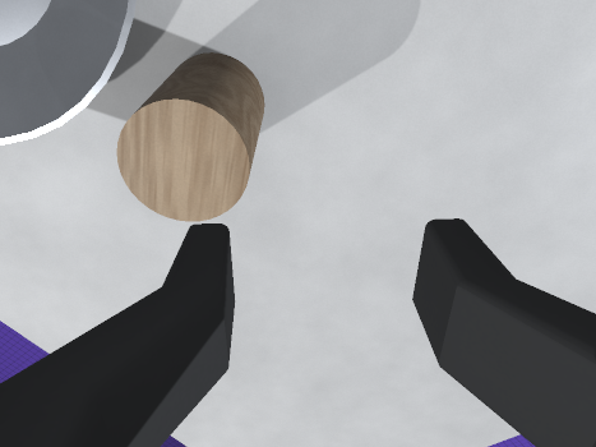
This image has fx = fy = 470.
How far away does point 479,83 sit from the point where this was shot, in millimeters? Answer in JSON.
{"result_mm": 213}
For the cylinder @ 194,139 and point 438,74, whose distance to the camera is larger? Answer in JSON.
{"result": "point 438,74"}
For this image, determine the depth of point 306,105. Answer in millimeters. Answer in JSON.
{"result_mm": 219}
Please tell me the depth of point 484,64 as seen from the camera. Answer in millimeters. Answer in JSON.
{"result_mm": 208}
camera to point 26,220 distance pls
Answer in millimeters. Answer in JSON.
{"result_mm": 255}
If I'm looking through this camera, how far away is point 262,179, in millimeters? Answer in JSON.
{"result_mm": 239}
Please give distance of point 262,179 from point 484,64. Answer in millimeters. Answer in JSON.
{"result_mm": 114}
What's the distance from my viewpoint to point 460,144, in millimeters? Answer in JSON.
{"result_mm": 228}
